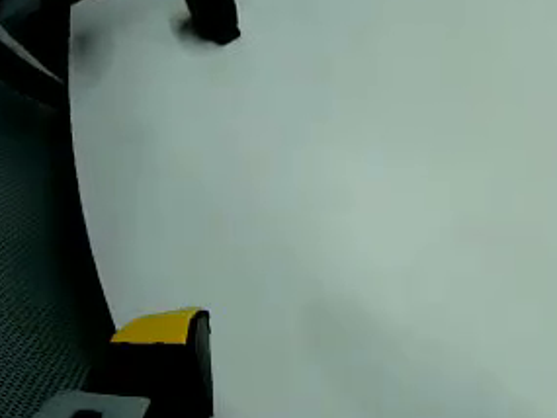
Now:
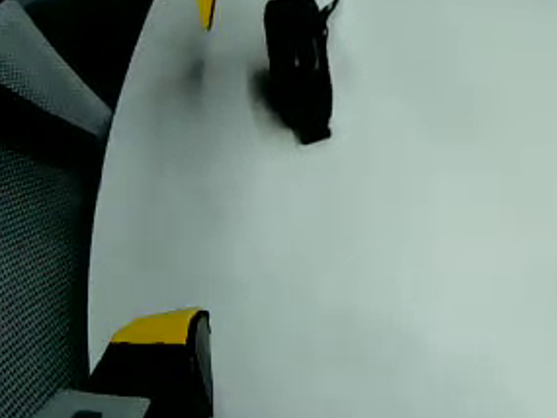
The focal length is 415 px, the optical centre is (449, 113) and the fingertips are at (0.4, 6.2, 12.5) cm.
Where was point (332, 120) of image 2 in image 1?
[239, 25]
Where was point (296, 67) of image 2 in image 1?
out of view
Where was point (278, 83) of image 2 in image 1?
[196, 14]
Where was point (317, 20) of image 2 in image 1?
out of view
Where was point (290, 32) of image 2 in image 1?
out of view
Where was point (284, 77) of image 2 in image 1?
[200, 4]
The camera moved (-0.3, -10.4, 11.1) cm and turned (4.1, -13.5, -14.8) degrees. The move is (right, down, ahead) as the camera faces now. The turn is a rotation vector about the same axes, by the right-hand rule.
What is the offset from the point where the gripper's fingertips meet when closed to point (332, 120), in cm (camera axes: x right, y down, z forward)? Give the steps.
In image 1: (239, 25)
Lens distortion: too large to triangulate
Estimated depth ~ 31.5 cm
Right of the camera ~ -9.1 cm
Down from the camera ~ 0.6 cm
From the fingertips = (right, down, depth) - fingertips = (-9.1, 0.6, 31.5) - (0.4, 6.2, 12.5) = (-9.5, -5.6, 19.0) cm
Between the fingers? no
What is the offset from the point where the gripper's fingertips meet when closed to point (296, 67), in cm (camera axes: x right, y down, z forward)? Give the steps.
In image 1: out of view, so can't triangulate
Estimated depth ~ 29.2 cm
Right of the camera ~ -11.4 cm
Down from the camera ~ -3.4 cm
From the fingertips = (right, down, depth) - fingertips = (-11.4, -3.4, 29.2) - (0.4, 6.2, 12.5) = (-11.8, -9.6, 16.7) cm
Between the fingers? no
